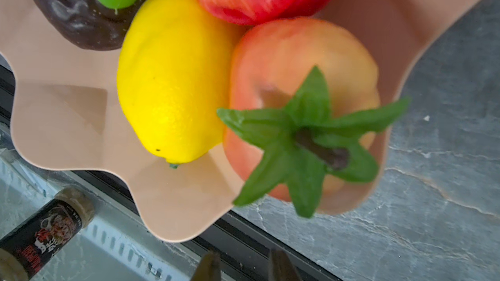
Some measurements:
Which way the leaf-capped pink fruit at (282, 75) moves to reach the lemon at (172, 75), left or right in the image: left.
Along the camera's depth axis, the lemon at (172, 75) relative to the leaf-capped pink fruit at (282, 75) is farther.
